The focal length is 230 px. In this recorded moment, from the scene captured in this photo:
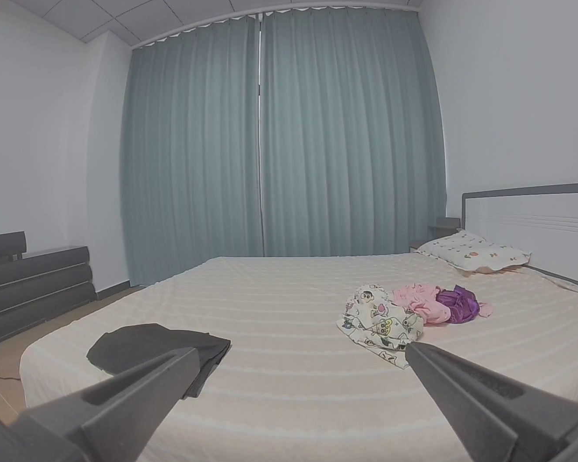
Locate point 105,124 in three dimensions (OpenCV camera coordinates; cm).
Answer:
(-195.9, -114.3, 190.7)

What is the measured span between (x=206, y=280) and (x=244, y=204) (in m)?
1.042

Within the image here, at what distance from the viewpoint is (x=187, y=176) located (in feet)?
6.946

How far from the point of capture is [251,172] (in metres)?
2.026

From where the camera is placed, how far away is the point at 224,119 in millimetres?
2002

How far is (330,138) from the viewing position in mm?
1898

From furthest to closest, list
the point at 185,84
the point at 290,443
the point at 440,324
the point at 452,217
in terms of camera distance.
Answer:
1. the point at 185,84
2. the point at 452,217
3. the point at 440,324
4. the point at 290,443

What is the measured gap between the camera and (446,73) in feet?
4.877

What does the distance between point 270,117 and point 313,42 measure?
2.952 ft

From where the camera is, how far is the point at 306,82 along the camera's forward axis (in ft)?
6.135

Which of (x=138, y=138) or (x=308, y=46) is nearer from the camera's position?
(x=308, y=46)

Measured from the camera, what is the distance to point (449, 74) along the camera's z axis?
1449 mm

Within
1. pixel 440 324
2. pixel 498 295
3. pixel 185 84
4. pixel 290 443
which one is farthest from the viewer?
pixel 185 84

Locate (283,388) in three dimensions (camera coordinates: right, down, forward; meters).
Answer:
(-0.011, 0.302, 0.382)

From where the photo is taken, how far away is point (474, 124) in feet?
4.227

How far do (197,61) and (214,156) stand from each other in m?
1.106

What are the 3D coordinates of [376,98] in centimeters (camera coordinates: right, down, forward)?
(78.0, -119.3, 179.9)

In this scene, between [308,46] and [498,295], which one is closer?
[498,295]

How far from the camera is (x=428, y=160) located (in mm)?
1799

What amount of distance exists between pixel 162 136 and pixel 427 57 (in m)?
2.776

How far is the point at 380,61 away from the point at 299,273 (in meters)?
2.057

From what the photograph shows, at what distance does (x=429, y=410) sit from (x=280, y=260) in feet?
4.446
